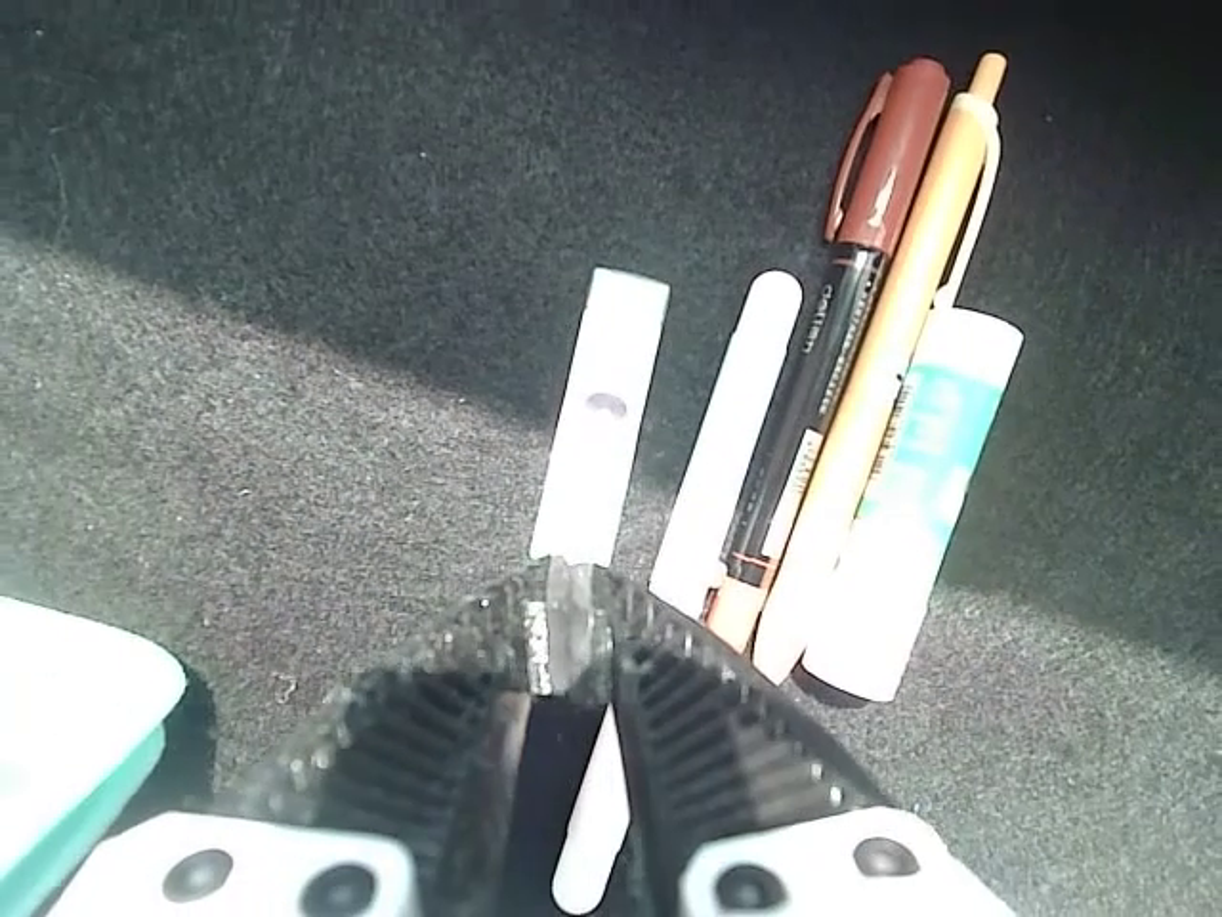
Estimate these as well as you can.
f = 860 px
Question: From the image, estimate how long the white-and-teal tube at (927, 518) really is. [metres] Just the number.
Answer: 0.086

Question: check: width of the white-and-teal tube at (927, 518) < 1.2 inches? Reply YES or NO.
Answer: YES

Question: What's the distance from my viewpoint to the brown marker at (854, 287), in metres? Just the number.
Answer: 0.188

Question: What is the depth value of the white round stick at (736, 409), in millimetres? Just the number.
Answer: 191

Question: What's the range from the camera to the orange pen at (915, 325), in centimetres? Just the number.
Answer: 18.7

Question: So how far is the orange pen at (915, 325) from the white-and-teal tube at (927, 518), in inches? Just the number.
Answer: 1.6

